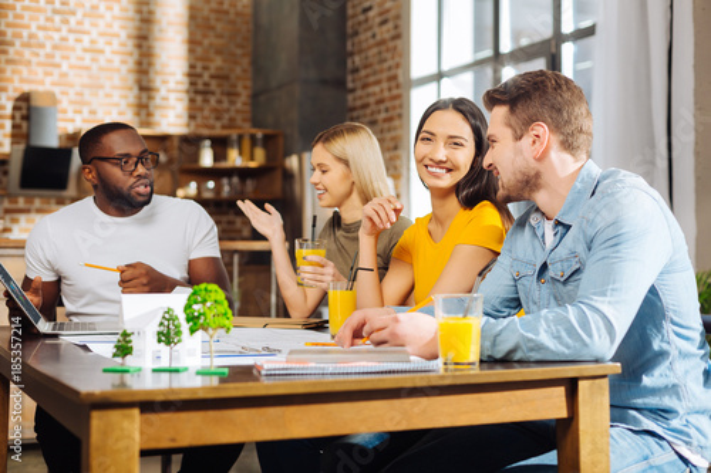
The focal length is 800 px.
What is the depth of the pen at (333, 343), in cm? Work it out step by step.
Opposite edges: (305, 346), (369, 341)
True size across the line of sight ≈ 12.8 cm
Apparent size = sqrt((369 - 305)^2 + (346 - 341)^2) = 64 px
Depth = focal length * true size / apparent size = 800 * 12.8 / 64 = 160.0 cm
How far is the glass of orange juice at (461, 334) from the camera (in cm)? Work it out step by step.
Opposite edges: (458, 293), (458, 366)
True size across the line of sight ≈ 10.7 cm
Apparent size = 366 - 293 = 73 px
Depth = focal length * true size / apparent size = 800 * 10.7 / 73 = 117.3 cm
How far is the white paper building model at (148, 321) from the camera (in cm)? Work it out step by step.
Opposite edges: (121, 296), (199, 366)
True size across the line of sight ≈ 16.2 cm
Apparent size = sqrt((199 - 121)^2 + (366 - 296)^2) = 105 px
Depth = focal length * true size / apparent size = 800 * 16.2 / 105 = 123.4 cm
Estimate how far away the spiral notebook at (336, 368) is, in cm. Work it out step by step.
Opposite edges: (255, 368), (440, 367)
True size across the line of sight ≈ 25.2 cm
Apparent size = sqrt((440 - 255)^2 + (368 - 367)^2) = 185 px
Depth = focal length * true size / apparent size = 800 * 25.2 / 185 = 109.0 cm
